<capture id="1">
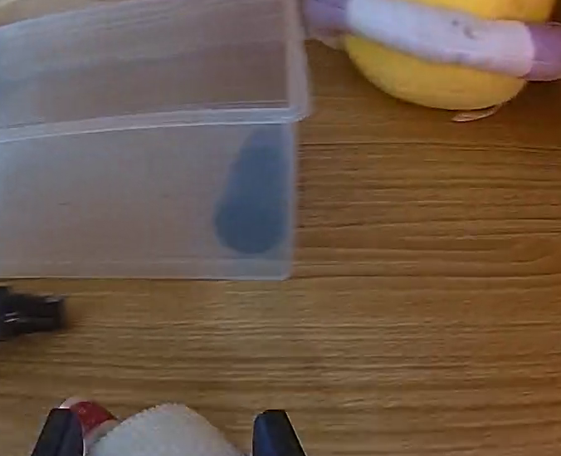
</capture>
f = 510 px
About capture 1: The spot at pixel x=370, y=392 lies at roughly 16.0 cm from the camera.
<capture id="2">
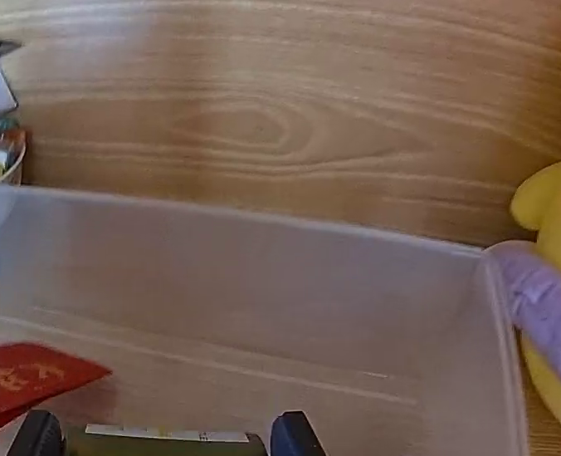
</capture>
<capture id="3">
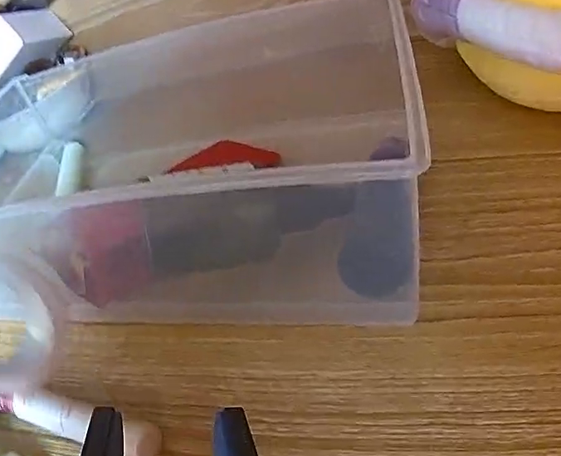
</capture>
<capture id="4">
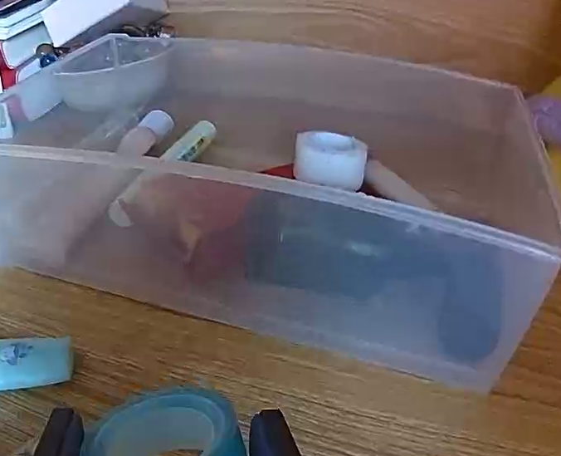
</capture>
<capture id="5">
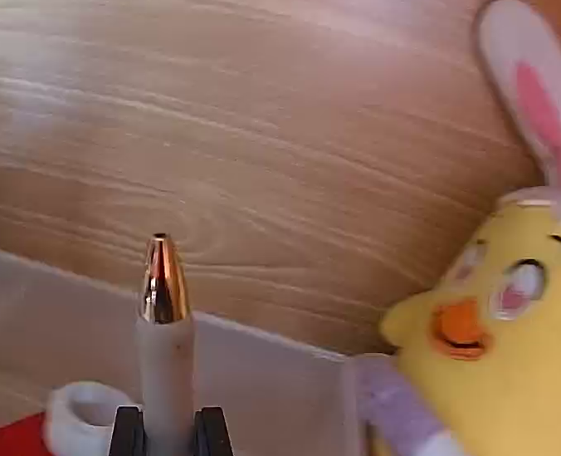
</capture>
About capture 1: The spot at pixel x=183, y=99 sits 31.2 cm from the camera.
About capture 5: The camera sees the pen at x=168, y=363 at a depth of 9.2 cm.
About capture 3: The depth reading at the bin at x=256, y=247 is 16.9 cm.
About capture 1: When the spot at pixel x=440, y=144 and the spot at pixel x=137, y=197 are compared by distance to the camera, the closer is the spot at pixel x=137, y=197.
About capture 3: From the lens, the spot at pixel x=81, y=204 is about 16.5 cm away.
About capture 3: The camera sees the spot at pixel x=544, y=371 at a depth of 15.7 cm.
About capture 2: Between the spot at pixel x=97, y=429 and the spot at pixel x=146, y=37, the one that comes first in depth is the spot at pixel x=97, y=429.
